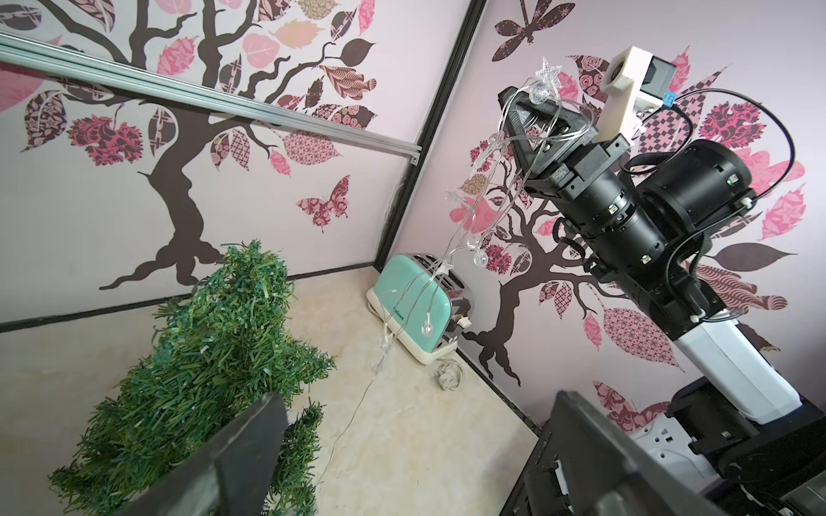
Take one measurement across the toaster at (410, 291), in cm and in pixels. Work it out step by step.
True size ~ 28.2 cm
Edge pixels: (385, 266), (458, 338)
Size in pixels = sqrt((458 - 385)**2 + (338 - 266)**2) = 103 px
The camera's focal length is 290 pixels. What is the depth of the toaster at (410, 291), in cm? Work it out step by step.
Depth = focal length * true size / size in pixels = 290 * 28.2 / 103 = 79.4 cm
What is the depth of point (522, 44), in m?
0.76
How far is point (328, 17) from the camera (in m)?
0.60
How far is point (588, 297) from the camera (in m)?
0.72
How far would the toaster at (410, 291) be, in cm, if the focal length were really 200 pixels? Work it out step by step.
Depth = focal length * true size / size in pixels = 200 * 28.2 / 103 = 54.8 cm
